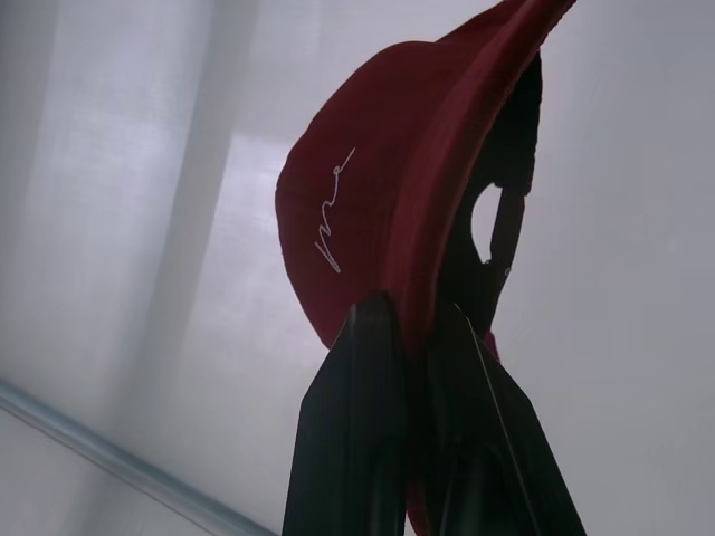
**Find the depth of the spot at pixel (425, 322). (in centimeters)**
7.9 cm.

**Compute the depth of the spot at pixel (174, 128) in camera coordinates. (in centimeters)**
59.7 cm.

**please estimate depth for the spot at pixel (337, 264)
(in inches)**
5.9 in.

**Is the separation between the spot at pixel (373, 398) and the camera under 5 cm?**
No.

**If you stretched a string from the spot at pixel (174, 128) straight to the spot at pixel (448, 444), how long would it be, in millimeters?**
633 mm.

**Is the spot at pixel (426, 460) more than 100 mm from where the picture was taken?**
No.

